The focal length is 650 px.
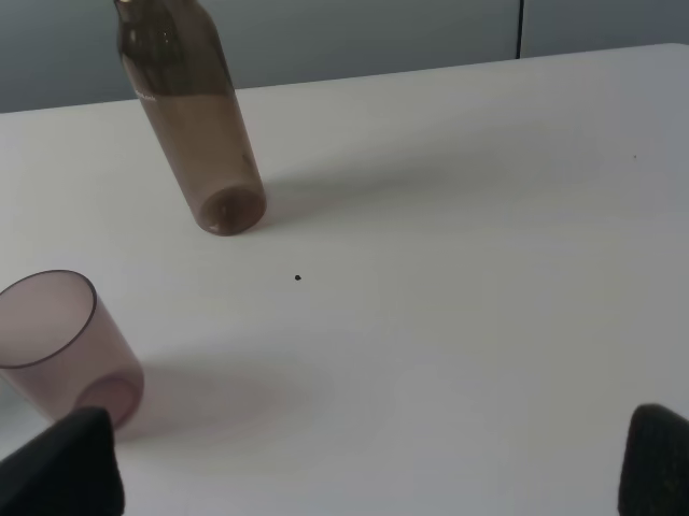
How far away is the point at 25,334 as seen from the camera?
15.03 inches

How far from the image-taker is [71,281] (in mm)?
371

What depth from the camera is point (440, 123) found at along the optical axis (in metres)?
0.589

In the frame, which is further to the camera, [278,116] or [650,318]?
[278,116]

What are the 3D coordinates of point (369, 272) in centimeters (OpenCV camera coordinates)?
(1.6, 0.9, 47.2)

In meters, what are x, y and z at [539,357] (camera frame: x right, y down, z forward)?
(0.118, 0.060, 0.403)

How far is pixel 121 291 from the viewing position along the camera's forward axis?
0.486 m

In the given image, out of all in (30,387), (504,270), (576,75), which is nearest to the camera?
(30,387)

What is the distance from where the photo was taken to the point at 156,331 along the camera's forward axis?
45.5 cm

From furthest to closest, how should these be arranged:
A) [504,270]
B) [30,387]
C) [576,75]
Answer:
[576,75], [504,270], [30,387]

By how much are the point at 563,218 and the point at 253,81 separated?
1.530 ft

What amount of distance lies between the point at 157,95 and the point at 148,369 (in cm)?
17.8

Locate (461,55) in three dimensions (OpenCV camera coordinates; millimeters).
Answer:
(135, -242, 779)

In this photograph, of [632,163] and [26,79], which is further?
[26,79]

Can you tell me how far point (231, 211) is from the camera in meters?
0.505

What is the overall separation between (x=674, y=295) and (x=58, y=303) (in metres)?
0.381

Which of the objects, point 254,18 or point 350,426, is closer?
point 350,426

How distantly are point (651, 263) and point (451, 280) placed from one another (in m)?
0.134

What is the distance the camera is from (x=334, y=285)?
0.466m

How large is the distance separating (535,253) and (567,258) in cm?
2.2

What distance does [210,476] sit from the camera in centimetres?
37.0

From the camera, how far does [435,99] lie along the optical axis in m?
0.616

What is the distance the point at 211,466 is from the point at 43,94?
2.047ft
